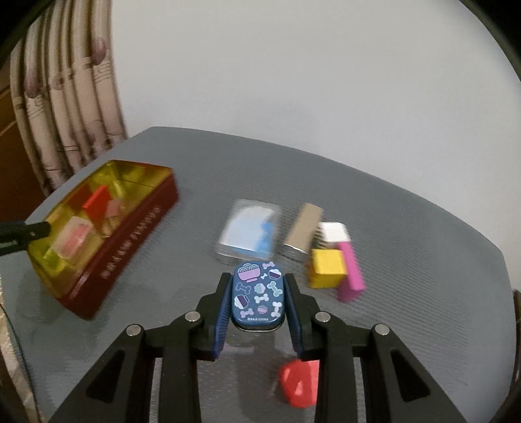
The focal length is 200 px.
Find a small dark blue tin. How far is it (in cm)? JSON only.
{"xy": [259, 296], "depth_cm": 9.8}
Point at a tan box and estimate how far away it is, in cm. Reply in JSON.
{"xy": [303, 230], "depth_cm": 22.9}
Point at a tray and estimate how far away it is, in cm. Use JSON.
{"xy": [130, 240], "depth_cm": 20.8}
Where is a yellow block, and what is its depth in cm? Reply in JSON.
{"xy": [327, 268], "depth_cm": 18.2}
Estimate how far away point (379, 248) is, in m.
0.227
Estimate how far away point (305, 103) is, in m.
0.327
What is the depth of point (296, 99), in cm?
32.9
